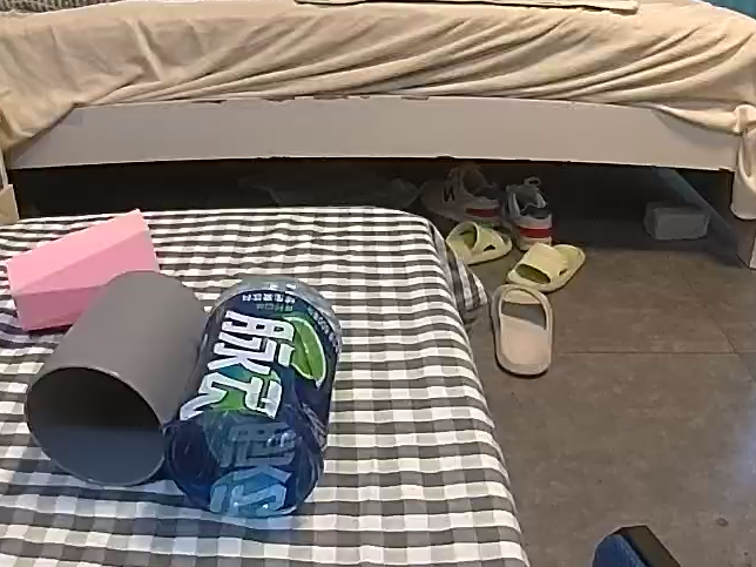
Q1. Leaving out the nearer of the pink block seen at (56, 276) and the blue plastic bottle seen at (245, 440) to the camera, is the blue plastic bottle seen at (245, 440) the one left?
A. no
B. yes
A1. A

Q2. To move the pink block seen at (56, 276) toward the middle of the image, do I slide it right or left?
A. left
B. right
A2. B

Q3. To make space for a caption beside the blue plastic bottle seen at (245, 440), away from the grey cup, should the image be padded on the left or right edge?
A. left
B. right
A3. B

Q4. In normalised coordinates running from -1 at the left edge to +1 at the right edge, is the grey cup's horizontal coordinate negative or positive?
A. negative
B. positive
A4. A

Q5. Which direction, right or left, is a sideways-moving arm going if it passes over the pink block seen at (56, 276) before the blue plastic bottle seen at (245, 440)?
A. right
B. left
A5. A

Q6. If the image is revealed gradually from the bottom up, which of the blue plastic bottle seen at (245, 440) or the pink block seen at (56, 276) appears last?
A. the pink block
B. the blue plastic bottle
A6. A

